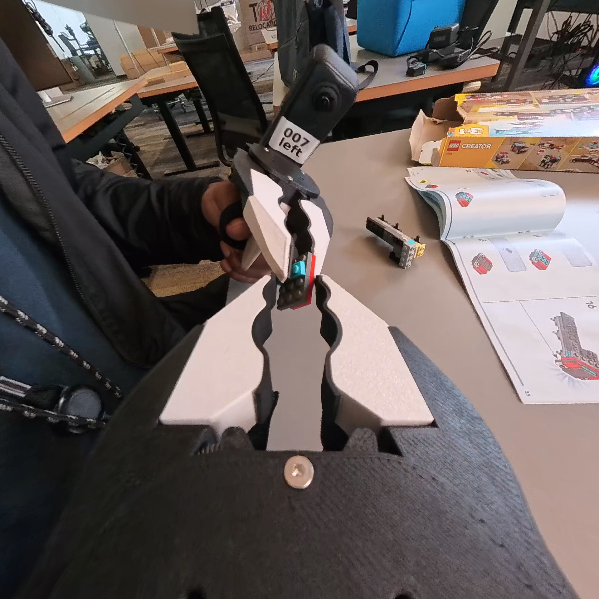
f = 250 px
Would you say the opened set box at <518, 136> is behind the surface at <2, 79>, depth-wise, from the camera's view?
Yes
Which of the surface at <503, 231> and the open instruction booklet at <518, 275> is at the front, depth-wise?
open instruction booklet at <518, 275>
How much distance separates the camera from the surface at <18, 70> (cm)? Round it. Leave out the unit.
23
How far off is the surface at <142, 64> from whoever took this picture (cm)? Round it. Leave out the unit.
349
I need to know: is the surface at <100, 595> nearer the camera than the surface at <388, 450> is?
Yes
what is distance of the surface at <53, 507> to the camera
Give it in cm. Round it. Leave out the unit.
16
